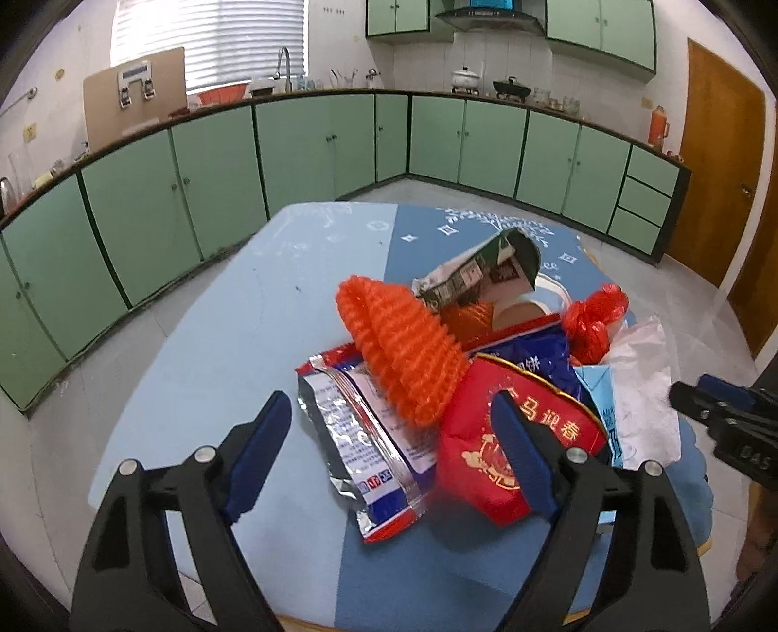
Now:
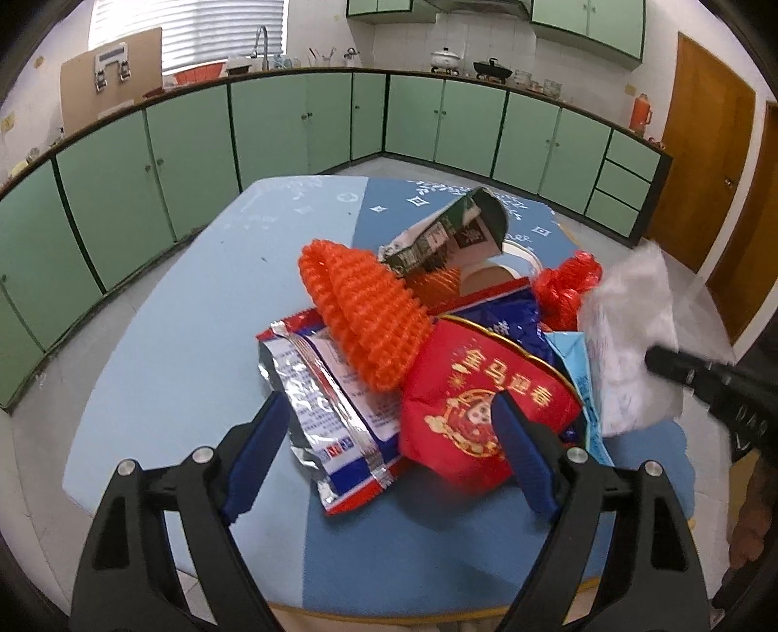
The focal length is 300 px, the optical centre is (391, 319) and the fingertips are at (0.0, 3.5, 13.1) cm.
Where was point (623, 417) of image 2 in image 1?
[645, 448]
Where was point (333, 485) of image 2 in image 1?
[372, 515]
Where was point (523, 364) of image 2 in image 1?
[553, 400]
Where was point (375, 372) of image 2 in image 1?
[414, 408]
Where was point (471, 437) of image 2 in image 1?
[504, 471]
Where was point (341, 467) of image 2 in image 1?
[380, 498]
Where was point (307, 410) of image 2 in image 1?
[348, 444]
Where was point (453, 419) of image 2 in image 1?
[487, 454]
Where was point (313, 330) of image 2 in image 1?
[351, 365]
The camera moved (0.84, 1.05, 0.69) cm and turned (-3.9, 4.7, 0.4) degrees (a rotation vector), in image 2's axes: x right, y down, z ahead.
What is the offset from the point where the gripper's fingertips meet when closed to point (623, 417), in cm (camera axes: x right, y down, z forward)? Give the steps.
Same point in image 1: (645, 448)
Lens distortion: too large to triangulate
Estimated depth ≈ 13.8 cm
Right of the camera ≈ 14.6 cm
Down from the camera ≈ 6.2 cm
From the fingertips = (right, down, depth) - fingertips = (14.6, 6.2, 13.8) - (0.0, 3.5, 13.1) = (14.6, 2.7, 0.7) cm
Between the fingers? no
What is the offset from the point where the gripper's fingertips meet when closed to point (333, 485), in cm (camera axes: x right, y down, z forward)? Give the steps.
Same point in image 1: (372, 515)
Lens distortion: too large to triangulate
Estimated depth ≈ 13.0 cm
Right of the camera ≈ -2.9 cm
Down from the camera ≈ 8.3 cm
From the fingertips = (right, down, depth) - fingertips = (-2.9, 8.3, 13.0) - (0.0, 3.5, 13.1) = (-2.9, 4.8, -0.1) cm
Between the fingers? no
